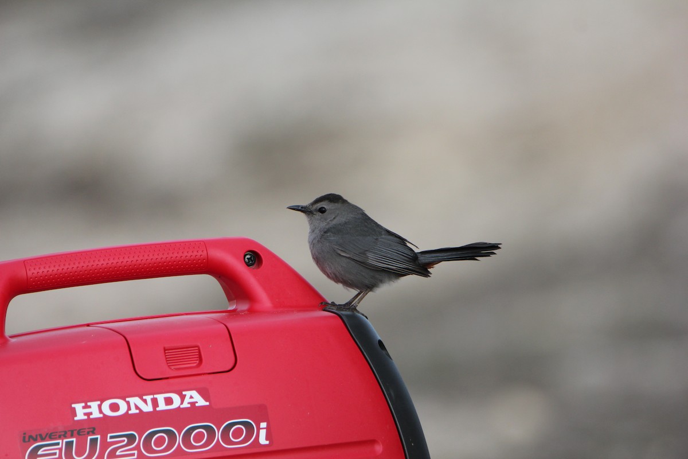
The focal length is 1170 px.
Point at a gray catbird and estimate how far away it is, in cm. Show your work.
Pixel: (369, 249)
Endpoints: (286, 207), (493, 253)
Size in the image = √((493 − 286)² + (253 − 207)²) = 212 px
Physical size ≈ 21.6 cm
Depth = focal length × physical size ÷ size in the image = 1170 × 21.6 ÷ 212 = 119.2 cm
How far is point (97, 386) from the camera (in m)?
0.80
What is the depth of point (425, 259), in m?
1.17
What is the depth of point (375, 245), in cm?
119.2
